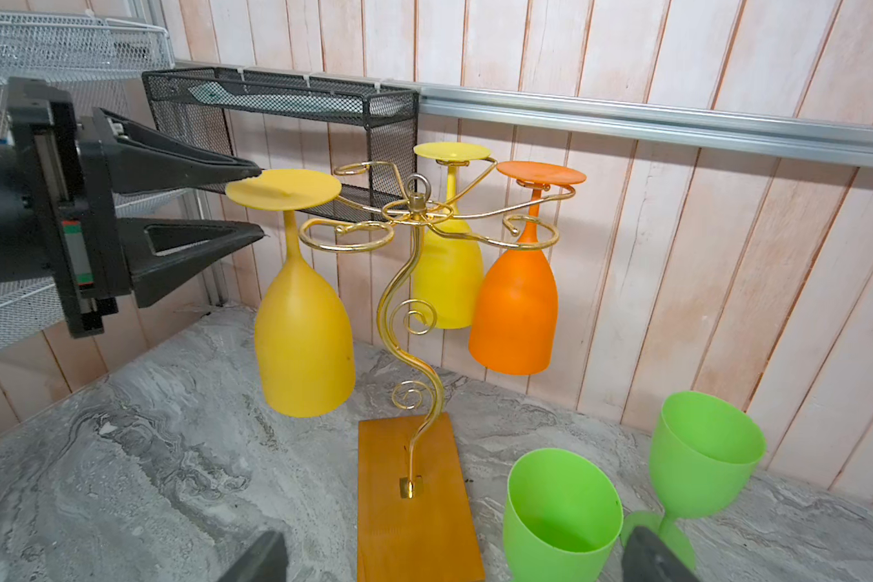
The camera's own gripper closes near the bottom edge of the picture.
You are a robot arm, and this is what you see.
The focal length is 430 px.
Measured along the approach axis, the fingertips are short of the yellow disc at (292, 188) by 23.7 cm.
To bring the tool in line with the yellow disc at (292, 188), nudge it left.
